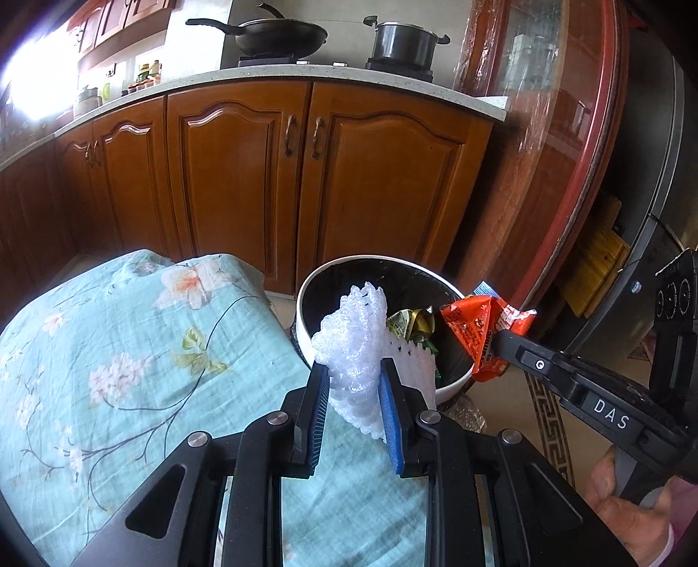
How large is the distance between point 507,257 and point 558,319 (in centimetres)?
65.7

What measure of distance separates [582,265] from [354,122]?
92.2cm

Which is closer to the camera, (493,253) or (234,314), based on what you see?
(234,314)

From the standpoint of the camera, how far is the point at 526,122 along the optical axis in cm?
45.0

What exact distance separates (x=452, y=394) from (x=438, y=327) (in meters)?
0.135

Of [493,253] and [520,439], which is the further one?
[493,253]

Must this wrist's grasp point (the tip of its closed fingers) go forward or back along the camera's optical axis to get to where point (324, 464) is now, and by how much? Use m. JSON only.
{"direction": "forward", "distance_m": 0.038}

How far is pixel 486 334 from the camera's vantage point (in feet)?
0.511

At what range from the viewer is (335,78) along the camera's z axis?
454 mm

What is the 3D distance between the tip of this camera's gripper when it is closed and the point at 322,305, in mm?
191

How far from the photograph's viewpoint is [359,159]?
1.985 feet

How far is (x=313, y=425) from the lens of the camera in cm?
7.8

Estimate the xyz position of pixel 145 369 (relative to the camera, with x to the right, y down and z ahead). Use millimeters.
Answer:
(-198, 66, 192)

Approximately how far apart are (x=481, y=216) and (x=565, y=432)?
861mm

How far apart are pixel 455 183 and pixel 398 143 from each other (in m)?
0.179

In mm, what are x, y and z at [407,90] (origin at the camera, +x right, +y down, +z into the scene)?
(119, -464, 456)

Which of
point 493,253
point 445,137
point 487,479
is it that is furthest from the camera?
point 493,253

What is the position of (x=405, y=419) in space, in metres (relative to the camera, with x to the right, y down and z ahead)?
(0.016, 0.038, 0.077)

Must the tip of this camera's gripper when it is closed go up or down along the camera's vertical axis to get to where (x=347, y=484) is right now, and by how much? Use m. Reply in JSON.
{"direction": "down", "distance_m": 0.098}

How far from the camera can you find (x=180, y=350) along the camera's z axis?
218mm

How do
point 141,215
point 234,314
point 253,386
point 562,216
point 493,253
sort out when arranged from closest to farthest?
1. point 253,386
2. point 234,314
3. point 562,216
4. point 493,253
5. point 141,215

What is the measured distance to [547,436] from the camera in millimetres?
678

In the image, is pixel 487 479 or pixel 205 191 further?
pixel 205 191

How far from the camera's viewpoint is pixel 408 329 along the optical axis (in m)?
0.313

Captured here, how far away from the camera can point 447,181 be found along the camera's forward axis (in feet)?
2.021

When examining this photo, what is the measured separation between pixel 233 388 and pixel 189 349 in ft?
0.214

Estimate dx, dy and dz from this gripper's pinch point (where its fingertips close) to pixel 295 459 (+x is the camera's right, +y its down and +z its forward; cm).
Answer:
(-1.7, 1.1, -6.4)
